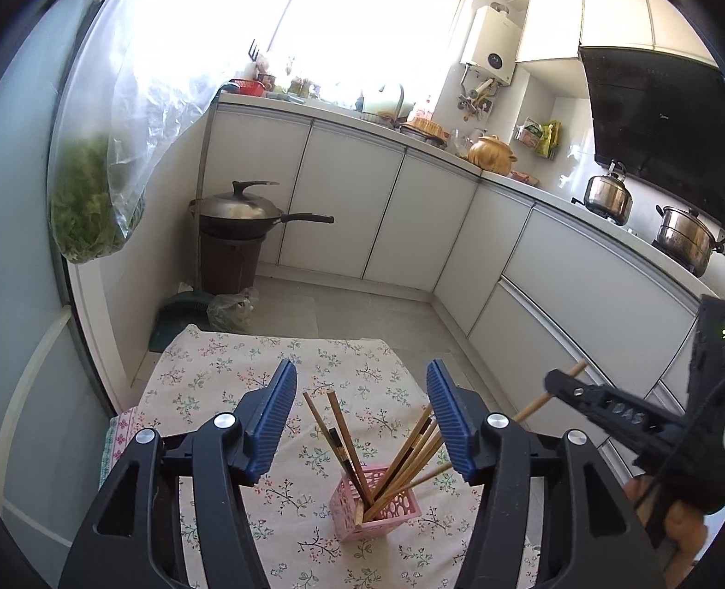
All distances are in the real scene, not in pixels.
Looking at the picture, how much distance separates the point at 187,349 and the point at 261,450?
494 millimetres

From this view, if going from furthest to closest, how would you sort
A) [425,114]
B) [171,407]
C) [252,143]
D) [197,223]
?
1. [425,114]
2. [252,143]
3. [197,223]
4. [171,407]

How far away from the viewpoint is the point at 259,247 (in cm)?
96.3

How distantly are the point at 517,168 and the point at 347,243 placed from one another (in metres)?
1.151

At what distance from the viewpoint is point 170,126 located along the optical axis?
0.168 meters

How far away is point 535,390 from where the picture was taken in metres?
0.791

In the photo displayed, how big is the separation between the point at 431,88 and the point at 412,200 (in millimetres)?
956

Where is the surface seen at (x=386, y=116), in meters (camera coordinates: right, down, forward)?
(0.128, -0.968, 1.324)

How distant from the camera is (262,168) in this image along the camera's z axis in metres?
0.998

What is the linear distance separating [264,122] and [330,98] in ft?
2.325

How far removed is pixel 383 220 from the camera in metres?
1.237

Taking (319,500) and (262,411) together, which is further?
(319,500)

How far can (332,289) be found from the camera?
4.535 ft

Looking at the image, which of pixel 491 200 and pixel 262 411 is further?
pixel 491 200

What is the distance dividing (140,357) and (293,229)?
792 mm

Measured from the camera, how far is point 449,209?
126.5 centimetres

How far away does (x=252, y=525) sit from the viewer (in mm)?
249

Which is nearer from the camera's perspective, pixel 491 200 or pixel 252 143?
pixel 252 143

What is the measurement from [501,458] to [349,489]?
0.866 feet

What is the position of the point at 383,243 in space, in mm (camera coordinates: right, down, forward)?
(99, -234, 1300)

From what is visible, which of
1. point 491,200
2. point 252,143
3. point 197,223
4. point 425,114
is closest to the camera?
point 197,223

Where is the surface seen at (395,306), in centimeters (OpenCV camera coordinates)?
(16.9, 5.8, 143.6)

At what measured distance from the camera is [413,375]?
1.020m
